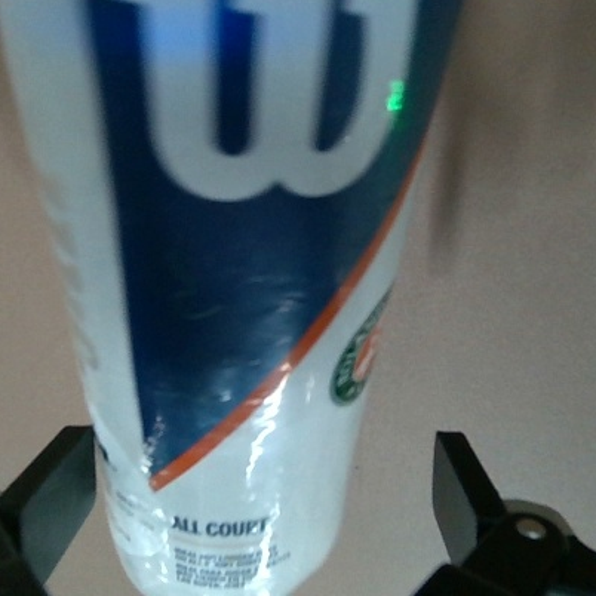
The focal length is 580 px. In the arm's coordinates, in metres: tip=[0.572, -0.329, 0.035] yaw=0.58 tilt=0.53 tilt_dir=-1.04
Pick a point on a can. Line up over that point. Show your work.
Can: at (255, 257)
Where the gripper would land: (266, 463)
Offset right in the picture ≈ 0.005 m
Offset up in the picture ≈ 0.088 m
Picture right, in the arm's axes = (cos(yaw), sin(yaw)) = (cos(0.58), sin(0.58)) = (0.836, 0.548)
Picture up, in the arm's axes = (-sin(yaw), cos(yaw)) = (-0.548, 0.836)
Move = offset right × picture right + offset up × picture up = 0.005 × (0.836, 0.548) + 0.088 × (-0.548, 0.836) = (-0.044, 0.076) m
Goal = tip + move = (0.572, -0.329) + (-0.044, 0.076) = (0.528, -0.253) m
Length of the move = √((-0.044)² + 0.076²) = 0.088 m
Already lined up (within 0.02 m)? 0.088 ≥ 0.02, so no
